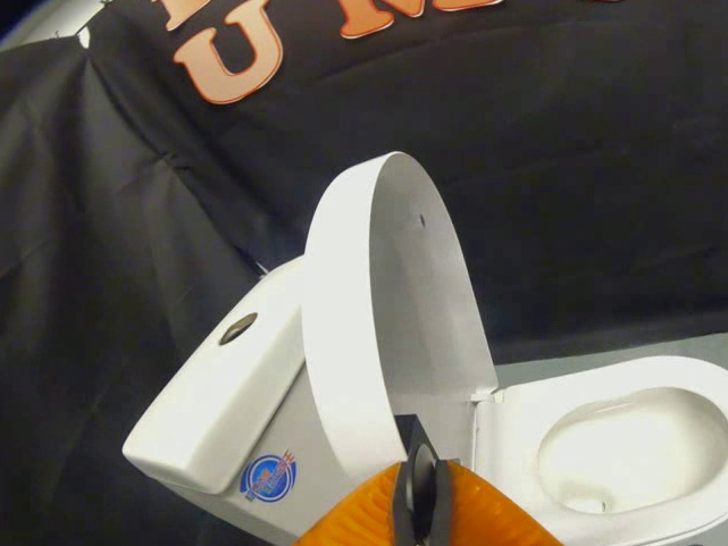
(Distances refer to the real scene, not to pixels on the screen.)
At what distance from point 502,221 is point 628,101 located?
1.702 ft

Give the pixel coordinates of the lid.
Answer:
(378, 315)

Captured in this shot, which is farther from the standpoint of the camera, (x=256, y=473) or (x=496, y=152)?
(x=496, y=152)

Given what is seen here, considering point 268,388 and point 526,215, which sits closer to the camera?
point 268,388

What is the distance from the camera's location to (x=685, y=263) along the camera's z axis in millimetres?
800

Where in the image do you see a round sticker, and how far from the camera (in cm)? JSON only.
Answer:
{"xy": [268, 478], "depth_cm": 24.6}

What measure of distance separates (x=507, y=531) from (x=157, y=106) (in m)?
1.429

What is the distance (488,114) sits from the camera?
2.599 ft

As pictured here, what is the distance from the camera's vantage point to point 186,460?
0.206 m

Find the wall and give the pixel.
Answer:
[60,269]

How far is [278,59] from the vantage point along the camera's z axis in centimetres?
84.7

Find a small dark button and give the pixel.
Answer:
[239,327]

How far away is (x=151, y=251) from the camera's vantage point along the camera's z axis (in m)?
0.991

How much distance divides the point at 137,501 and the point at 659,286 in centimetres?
159.4

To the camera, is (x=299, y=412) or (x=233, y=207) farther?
(x=233, y=207)

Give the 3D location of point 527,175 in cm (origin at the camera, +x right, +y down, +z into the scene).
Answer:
(39.8, -29.5, 84.7)

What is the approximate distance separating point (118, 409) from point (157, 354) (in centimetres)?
22.0

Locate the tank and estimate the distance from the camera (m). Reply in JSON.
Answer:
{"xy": [219, 394], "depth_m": 0.265}

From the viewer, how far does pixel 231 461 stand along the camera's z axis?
0.227m

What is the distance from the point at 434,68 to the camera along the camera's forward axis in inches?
30.20

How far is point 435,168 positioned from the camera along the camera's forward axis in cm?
91.7

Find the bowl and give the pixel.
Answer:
[634, 451]

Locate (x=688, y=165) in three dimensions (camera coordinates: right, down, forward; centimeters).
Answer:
(81.1, -36.9, 65.5)
